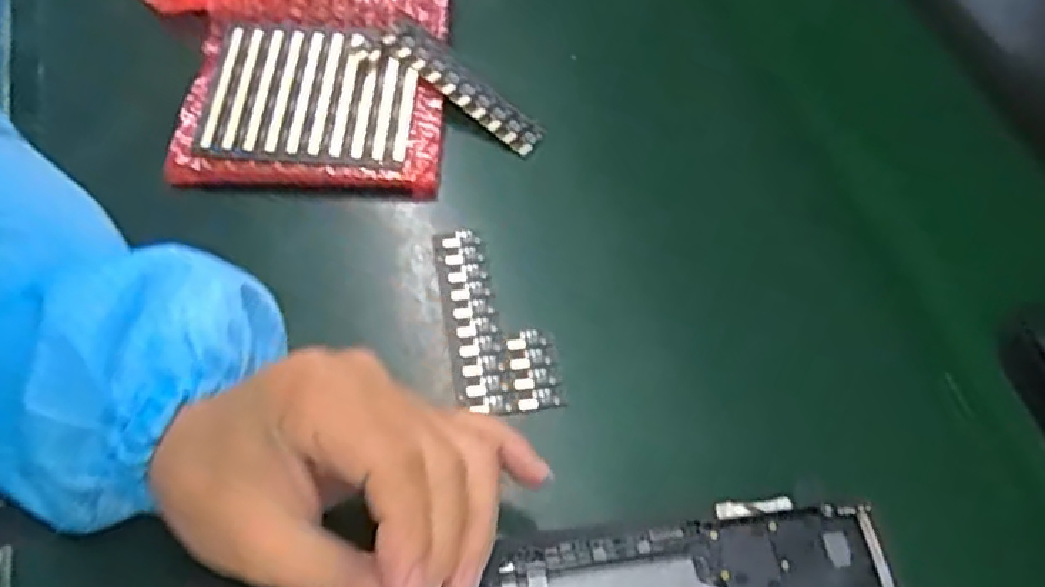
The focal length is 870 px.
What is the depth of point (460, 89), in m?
0.428
